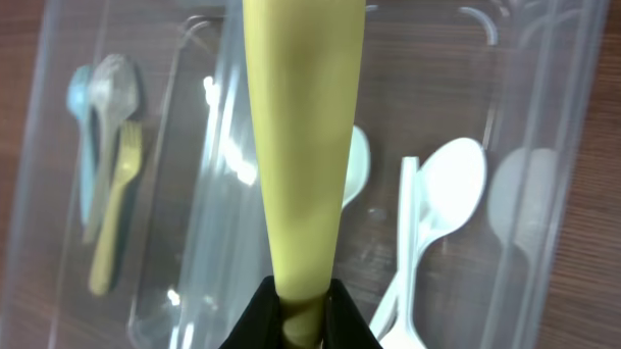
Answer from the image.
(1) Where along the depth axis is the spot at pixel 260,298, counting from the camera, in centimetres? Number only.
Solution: 7.7
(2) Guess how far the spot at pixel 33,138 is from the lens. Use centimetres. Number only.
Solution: 32.6
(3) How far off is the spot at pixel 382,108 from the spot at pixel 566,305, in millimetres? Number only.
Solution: 159
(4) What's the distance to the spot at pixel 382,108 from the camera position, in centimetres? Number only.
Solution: 22.6
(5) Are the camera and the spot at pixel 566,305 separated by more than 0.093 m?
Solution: yes
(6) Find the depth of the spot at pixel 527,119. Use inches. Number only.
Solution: 7.9
